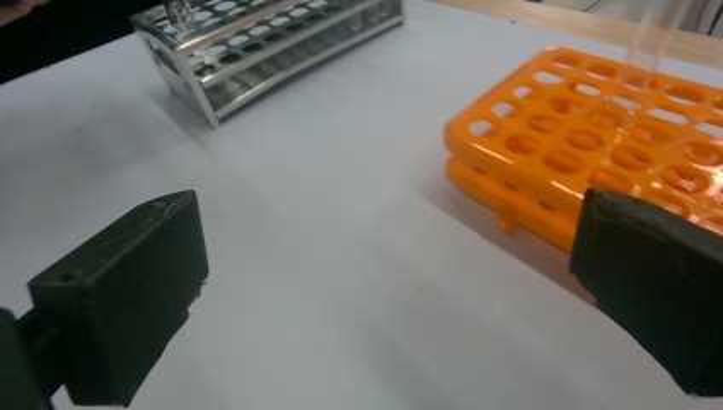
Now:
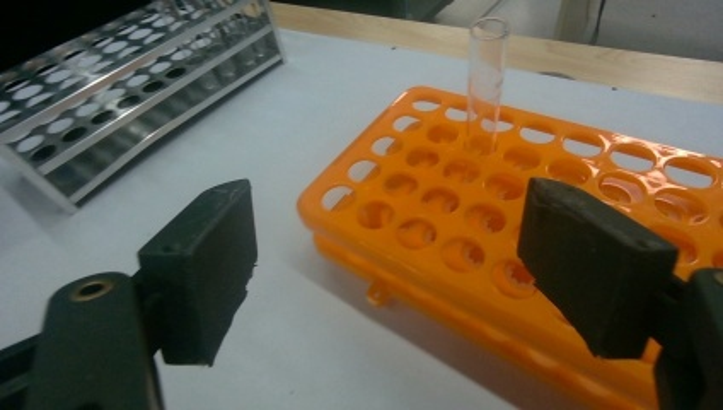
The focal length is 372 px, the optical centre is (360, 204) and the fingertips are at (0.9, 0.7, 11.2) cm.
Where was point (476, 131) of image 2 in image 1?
[620, 88]
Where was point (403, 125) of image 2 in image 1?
[544, 77]
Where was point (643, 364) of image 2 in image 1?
out of view
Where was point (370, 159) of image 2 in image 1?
[513, 101]
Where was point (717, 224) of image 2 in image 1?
out of view
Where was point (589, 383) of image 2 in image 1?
out of view
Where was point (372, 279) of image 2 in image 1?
[500, 208]
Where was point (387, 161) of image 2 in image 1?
[530, 104]
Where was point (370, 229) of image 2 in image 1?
[519, 154]
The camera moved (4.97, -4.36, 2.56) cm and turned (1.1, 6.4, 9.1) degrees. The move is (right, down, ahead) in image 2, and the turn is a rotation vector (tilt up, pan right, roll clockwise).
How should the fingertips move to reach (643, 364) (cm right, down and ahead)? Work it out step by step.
Same point in image 1: out of view, so can't triangulate
Estimated depth ≈ 12.0 cm
Right of the camera = (x − centre x) × depth / focal length = (643 − 360) × 12.0 / 372 = 9.1 cm
Down from the camera = (y − centre y) × depth / focal length = (364 − 204) × 12.0 / 372 = 5.2 cm
From the fingertips = (right, down, depth) − fingertips = (9.1, 5.2, 12.0) − (0.9, 0.7, 11.2) = (8.2, 4.5, 0.8) cm
Between the fingers? no
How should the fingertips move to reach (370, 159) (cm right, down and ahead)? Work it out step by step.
Same point in image 1: (513, 101)
Lens distortion: small
Corrected for the turn = (513, 101) rotated by (-1.1, -6.4, -9.1) degrees = (449, 93)
Disparity in x = 449 − 370 = 79 px
Pixels from centre = 449 − 360 = 89 px
Depth = (focal length × move right − pixels from centre × move ahead) / disparity = (372 × 4.97 − 89 × 2.56) / 79 = (1848.84 − 227.84) / 79 = 1621 / 79 = 20.5 cm
Right of the camera = (x − centre x) × depth / focal length = (370 − 360) × 20.5 / 372 = 0.6 cm
Down from the camera = (y − centre y) × depth / focal length = (159 − 204) × 20.5 / 372 = -2.5 cm
From the fingertips = (right, down, depth) − fingertips = (0.6, -2.5, 20.5) − (0.9, 0.7, 11.2) = (-0.3, -3.2, 9.3) cm
Between the fingers? no
